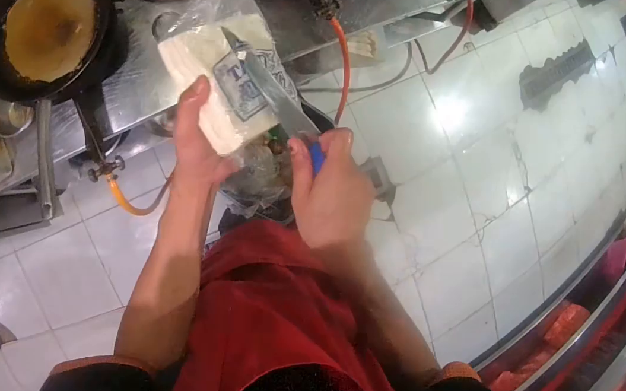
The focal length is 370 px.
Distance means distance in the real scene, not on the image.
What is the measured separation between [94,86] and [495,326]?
212.8 cm

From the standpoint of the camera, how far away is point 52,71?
1.759 feet

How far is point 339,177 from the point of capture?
0.35 m

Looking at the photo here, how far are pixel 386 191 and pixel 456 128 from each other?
0.49 meters

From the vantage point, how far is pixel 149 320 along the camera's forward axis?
0.35m

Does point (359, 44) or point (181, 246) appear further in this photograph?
point (359, 44)

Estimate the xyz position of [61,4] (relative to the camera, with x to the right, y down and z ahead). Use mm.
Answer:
(-486, -383, 528)

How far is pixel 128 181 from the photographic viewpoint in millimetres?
1144

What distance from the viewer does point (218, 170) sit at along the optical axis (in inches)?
14.64

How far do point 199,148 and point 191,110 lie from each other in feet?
0.13

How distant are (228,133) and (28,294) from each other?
1545 millimetres

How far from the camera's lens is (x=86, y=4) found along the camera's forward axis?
54.2 cm

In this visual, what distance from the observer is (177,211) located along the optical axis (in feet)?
1.19

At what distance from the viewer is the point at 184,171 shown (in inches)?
13.85

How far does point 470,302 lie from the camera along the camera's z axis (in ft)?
5.68

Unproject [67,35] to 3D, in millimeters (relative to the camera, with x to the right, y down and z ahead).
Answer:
(-465, -310, 540)

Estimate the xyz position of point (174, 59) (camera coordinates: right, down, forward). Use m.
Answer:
(-0.123, -0.125, 0.301)

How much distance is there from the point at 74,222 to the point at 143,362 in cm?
121.1

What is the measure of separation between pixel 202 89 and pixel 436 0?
0.87 metres
